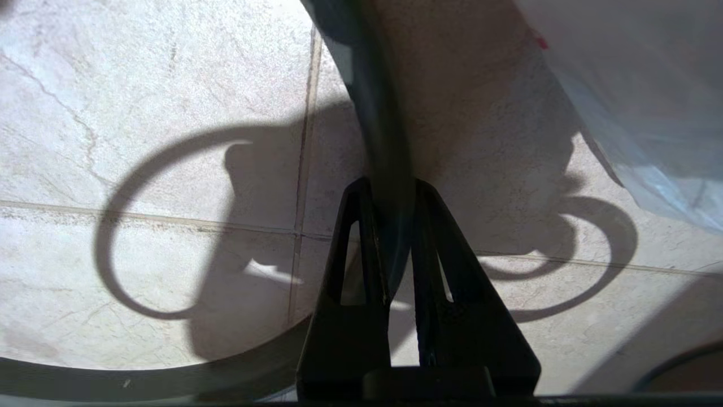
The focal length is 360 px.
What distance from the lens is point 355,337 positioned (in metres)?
0.076

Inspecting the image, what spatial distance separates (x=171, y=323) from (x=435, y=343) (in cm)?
13.1

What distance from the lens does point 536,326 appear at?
0.177m

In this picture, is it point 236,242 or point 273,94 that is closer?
point 273,94

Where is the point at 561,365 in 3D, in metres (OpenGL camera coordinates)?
(0.107, -0.087, -0.192)

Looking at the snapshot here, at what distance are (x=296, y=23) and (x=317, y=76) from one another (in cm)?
1.6

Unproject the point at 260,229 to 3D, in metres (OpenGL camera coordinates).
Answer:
(-0.039, -0.011, -0.140)

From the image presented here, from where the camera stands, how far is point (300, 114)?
12.0cm

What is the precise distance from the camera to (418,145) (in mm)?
129

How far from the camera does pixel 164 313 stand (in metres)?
0.157

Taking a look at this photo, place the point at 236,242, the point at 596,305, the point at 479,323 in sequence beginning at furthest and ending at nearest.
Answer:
1. the point at 596,305
2. the point at 236,242
3. the point at 479,323

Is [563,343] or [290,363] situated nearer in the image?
[290,363]

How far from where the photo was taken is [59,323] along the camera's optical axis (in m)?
0.156

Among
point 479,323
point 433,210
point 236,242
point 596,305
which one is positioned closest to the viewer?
point 479,323

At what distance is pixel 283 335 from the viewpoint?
0.539 feet

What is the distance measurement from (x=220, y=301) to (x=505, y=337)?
0.122 meters

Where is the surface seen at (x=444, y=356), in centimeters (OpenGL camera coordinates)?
(1.7, -3.2, -7.4)

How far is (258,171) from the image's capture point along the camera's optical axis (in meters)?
0.128

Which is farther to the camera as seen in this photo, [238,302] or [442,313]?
[238,302]

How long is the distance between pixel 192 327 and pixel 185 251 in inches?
1.64

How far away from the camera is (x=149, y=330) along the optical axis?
16.2 cm

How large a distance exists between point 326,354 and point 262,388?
0.101 m

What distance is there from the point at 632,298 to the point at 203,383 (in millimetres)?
205
